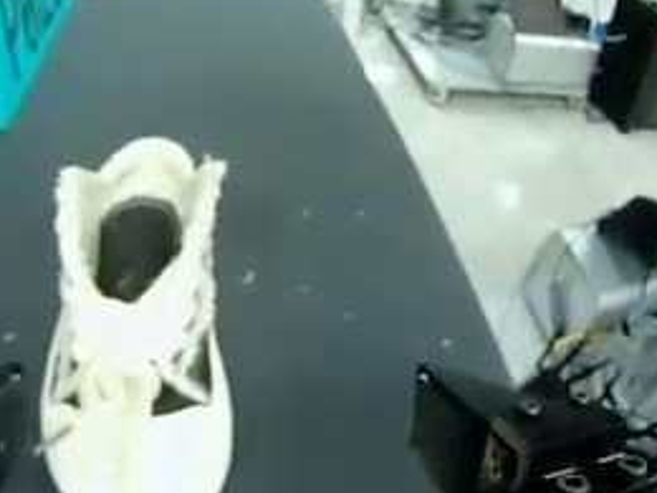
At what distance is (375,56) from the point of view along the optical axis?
2223mm

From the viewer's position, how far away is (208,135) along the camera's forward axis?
463 mm

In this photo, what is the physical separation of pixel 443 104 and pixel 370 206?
169.2cm

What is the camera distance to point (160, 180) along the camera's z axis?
0.32 m

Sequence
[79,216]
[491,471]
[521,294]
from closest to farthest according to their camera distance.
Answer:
[491,471] < [79,216] < [521,294]

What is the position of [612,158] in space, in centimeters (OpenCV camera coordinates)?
(115.3, -31.1, 190.5)

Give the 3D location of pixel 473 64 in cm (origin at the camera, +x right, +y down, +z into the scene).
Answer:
(62.7, -72.7, 207.9)

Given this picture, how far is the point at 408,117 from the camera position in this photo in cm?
189.8

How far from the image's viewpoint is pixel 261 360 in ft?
1.03

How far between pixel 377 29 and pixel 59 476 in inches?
99.71

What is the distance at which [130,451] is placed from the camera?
222 mm

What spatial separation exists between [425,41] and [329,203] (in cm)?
202.5

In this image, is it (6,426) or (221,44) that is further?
(221,44)

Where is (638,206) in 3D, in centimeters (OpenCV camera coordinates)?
(62.7, -6.1, 94.2)

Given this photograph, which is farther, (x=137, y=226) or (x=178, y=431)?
(x=137, y=226)

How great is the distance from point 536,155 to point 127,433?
6.138 ft

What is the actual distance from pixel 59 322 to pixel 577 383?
3.336ft

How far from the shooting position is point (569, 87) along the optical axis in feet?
6.70

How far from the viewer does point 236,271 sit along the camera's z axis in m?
0.36

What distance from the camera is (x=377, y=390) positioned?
31.0cm

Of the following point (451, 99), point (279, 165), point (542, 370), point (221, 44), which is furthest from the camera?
point (451, 99)

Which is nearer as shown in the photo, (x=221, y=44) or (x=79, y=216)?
(x=79, y=216)

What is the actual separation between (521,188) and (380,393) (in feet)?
5.01
